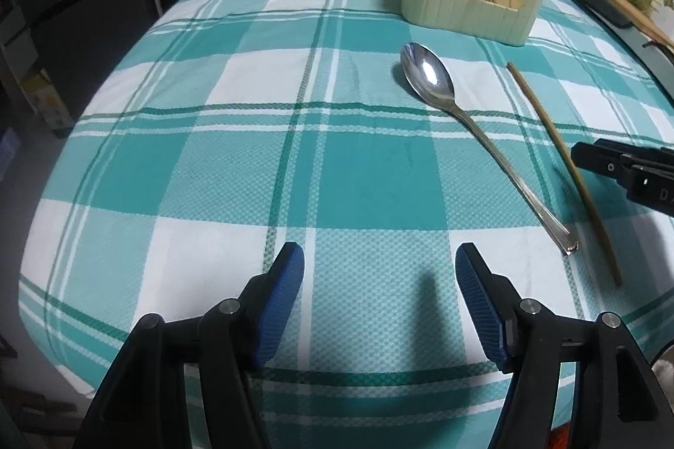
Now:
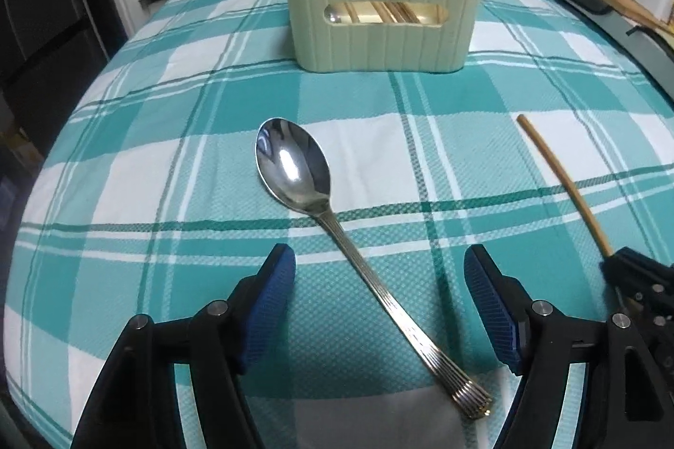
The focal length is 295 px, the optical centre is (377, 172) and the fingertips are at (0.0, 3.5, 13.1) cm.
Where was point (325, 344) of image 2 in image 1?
[470, 188]
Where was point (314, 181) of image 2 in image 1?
[447, 86]
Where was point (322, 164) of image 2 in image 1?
[449, 79]
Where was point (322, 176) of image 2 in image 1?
[450, 86]
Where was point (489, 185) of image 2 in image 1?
[552, 116]
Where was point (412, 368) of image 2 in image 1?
[526, 211]
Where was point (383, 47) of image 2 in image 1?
[474, 17]
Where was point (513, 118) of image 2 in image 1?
[561, 83]
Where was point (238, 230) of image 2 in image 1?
[387, 112]
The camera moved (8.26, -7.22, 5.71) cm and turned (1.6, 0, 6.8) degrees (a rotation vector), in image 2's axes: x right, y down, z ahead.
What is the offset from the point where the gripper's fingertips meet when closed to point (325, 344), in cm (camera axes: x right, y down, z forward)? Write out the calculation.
Match in image 1: (470, 188)
Lens distortion: too large to triangulate
Depth by eye ≈ 12.0 cm
Right of the camera ≈ -2.4 cm
Down from the camera ≈ 8.1 cm
Offset = (right, down, depth) - fingertips = (-2.4, 8.1, 12.0) - (0.0, 3.5, 13.1) = (-2.4, 4.6, -1.1) cm
Between the fingers? no
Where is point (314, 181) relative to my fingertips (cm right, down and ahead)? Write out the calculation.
Match in image 1: (447, 86)
Lens distortion: small
With the camera's turn undone = (447, 86) rotated by (-1.6, 0, -6.8) degrees = (436, 87)
Shift in x = 436 - 314 = 122 px
Pixels from centre = 436 - 377 = 59 px
Depth = (focal length × move right - pixels from centre × move ahead) / shift = (295 × 8.26 - 59 × 5.71) / 122 = (2436.7 - 336.89) / 122 = 2099.81 / 122 = 17.2 cm
Right of the camera = (x - centre x) × depth / focal length = (314 - 377) × 17.2 / 295 = -3.7 cm
Down from the camera = (y - centre y) × depth / focal length = (181 - 172) × 17.2 / 295 = 0.5 cm
Offset = (right, down, depth) - fingertips = (-3.7, 0.5, 17.2) - (0.0, 3.5, 13.1) = (-3.7, -3.0, 4.1) cm
Between the fingers? no
